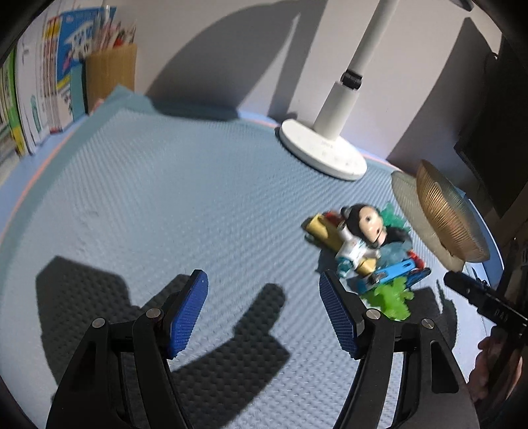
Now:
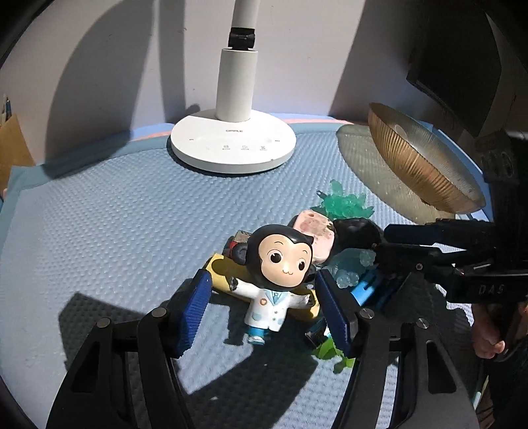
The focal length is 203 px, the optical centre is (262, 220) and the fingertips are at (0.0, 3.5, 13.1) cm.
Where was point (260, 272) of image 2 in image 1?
[357, 226]
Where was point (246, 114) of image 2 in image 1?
[336, 136]
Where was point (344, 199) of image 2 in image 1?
[394, 216]
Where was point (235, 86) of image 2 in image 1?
[336, 113]
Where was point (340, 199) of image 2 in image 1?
[391, 215]
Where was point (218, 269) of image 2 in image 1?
[320, 223]
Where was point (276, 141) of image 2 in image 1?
[355, 163]
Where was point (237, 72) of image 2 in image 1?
[342, 103]
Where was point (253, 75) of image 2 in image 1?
[350, 110]
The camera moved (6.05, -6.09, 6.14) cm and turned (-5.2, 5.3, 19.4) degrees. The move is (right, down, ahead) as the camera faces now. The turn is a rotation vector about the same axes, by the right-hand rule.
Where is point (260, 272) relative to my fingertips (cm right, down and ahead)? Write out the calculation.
Same point in image 1: (357, 226)
Lens distortion: small
Without the rotation = (357, 226) rotated by (5.2, -5.3, -19.4) degrees = (330, 180)
Parallax in y = 180 - 272 = -92 px
Pixels from centre = 180 - 220 = -40 px
Depth = (focal length · move down - pixels from centre · move ahead) / parallax = (203 · (-6.09) - (-40) · 6.14) / (-92) = (-1236.27 - (-245.6)) / (-92) = -990.67 / (-92) = 10.8 cm
Right of the camera = (x - centre x) · depth / focal length = (260 - 262) · 10.8 / 203 = -0.1 cm
Down from the camera = (y - centre y) · depth / focal length = (272 - 220) · 10.8 / 203 = 2.8 cm
From the fingertips = (right, down, depth) - fingertips = (-0.1, 2.8, 10.8) - (0.0, 3.5, 13.1) = (-0.1, -0.7, -2.3) cm
If I closed now, would that point be between the fingertips? maybe
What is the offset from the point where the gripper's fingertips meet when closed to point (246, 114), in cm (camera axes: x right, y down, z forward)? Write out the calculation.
Same point in image 1: (336, 136)
Lens distortion: too large to triangulate
Depth ≈ 24.6 cm
Right of the camera ≈ -2.1 cm
Down from the camera ≈ -14.3 cm
From the fingertips = (right, down, depth) - fingertips = (-2.1, -14.3, 24.6) - (0.0, 3.5, 13.1) = (-2.1, -17.8, 11.5) cm
If I closed now, would that point be between the fingertips? no
